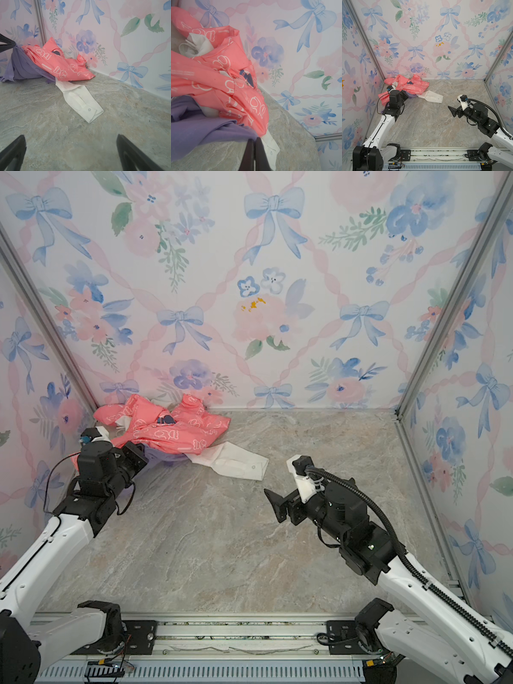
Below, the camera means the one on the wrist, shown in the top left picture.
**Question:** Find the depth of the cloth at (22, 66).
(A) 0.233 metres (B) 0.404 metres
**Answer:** B

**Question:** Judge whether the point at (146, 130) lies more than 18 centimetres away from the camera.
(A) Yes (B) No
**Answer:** A

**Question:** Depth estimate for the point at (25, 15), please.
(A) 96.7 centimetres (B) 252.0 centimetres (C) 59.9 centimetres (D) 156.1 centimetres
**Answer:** C

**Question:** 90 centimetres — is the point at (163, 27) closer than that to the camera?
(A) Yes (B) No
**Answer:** A

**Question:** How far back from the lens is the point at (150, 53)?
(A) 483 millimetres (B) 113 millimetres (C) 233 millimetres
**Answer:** A

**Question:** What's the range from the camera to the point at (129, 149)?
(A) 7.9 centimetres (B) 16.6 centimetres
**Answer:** A

